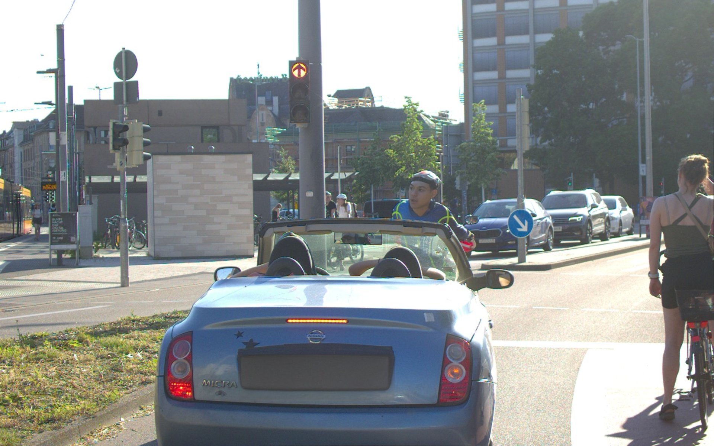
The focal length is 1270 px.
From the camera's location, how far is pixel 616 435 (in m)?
8.42

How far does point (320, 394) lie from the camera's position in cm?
588

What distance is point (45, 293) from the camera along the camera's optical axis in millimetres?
22618

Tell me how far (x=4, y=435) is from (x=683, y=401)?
446 cm

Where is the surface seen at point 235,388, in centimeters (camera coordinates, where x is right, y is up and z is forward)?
(-55, -77, 582)

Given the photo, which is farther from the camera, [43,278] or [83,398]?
[43,278]

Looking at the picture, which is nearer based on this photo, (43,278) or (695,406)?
(695,406)

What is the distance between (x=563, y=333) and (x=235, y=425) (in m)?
9.33

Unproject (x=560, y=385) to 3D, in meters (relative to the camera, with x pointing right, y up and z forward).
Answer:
(1.70, -1.37, 10.51)

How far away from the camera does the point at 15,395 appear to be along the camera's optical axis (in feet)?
29.9

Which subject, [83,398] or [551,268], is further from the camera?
[551,268]

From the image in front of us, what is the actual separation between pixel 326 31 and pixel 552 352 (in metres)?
5.73

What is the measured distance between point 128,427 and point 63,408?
45cm

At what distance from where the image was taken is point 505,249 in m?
32.0

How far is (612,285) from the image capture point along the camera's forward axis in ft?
72.1

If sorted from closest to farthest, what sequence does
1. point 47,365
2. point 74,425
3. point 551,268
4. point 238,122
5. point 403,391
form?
point 403,391
point 74,425
point 47,365
point 551,268
point 238,122

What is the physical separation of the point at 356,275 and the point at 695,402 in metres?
2.91

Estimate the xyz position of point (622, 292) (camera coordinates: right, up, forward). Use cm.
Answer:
(427, -117, 2033)

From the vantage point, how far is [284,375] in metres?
5.93

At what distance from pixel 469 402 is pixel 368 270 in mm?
1641

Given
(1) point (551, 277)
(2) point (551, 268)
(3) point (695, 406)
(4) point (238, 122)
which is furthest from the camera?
(4) point (238, 122)

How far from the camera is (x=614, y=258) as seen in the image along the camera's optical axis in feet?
99.1

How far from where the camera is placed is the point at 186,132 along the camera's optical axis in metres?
72.1
